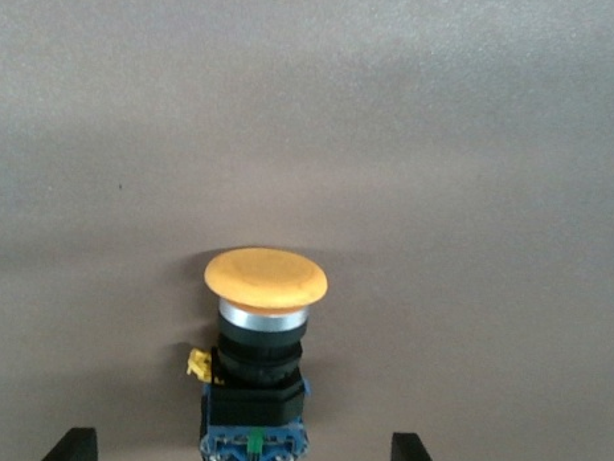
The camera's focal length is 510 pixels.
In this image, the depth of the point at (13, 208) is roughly 0.161 m.
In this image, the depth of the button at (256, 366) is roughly 0.160 m.
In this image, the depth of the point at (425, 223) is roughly 0.186 m.
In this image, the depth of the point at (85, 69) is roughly 0.155 m.
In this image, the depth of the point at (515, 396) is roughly 0.212 m.
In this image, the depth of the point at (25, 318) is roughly 0.170 m.
